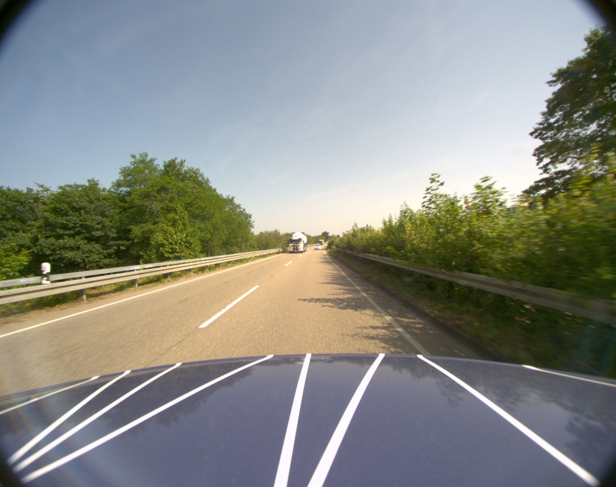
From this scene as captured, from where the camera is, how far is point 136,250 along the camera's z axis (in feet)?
79.0

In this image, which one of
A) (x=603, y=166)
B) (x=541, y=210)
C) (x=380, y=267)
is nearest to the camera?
(x=541, y=210)

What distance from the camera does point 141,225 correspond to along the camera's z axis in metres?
22.4

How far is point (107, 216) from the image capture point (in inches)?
1020

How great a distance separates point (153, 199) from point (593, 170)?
35.5 m

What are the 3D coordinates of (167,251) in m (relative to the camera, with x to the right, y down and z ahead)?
(-9.49, 0.41, 14.47)

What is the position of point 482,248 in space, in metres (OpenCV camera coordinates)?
(3.32, 0.05, 4.14)

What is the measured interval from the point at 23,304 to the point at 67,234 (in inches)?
1044

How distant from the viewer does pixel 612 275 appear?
2.15 metres

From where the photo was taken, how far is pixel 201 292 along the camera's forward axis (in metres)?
8.04

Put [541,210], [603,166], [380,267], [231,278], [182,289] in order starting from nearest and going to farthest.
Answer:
[541,210]
[182,289]
[380,267]
[231,278]
[603,166]

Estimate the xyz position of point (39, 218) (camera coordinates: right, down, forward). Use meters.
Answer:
(-31.76, -3.19, 25.45)

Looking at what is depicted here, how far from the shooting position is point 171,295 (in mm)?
7748

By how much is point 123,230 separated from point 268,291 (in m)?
29.3

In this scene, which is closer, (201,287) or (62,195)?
(201,287)

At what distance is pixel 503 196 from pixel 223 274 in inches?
507

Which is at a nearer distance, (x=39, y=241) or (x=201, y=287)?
(x=201, y=287)

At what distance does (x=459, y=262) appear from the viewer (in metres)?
4.32

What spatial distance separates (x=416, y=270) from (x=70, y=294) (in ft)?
32.0

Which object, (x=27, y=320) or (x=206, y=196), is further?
(x=206, y=196)

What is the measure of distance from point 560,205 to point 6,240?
3625 cm

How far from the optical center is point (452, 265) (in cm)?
467

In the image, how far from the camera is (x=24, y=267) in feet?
28.1
